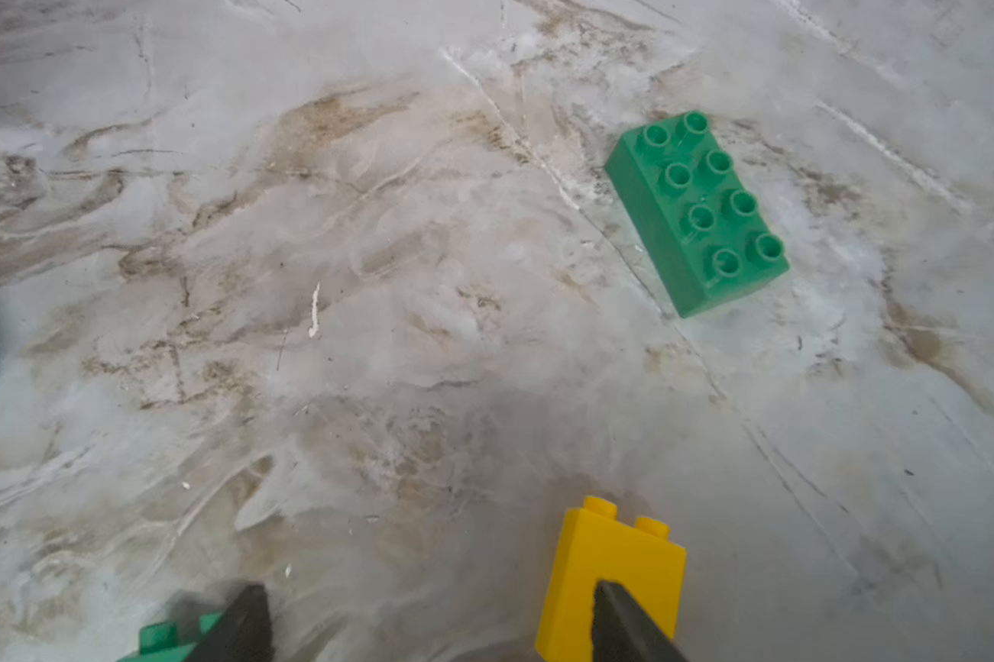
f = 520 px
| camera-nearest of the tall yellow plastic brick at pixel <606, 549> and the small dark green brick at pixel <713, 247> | tall yellow plastic brick |
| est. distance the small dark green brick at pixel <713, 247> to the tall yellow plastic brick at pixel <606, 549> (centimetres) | 9.7 |
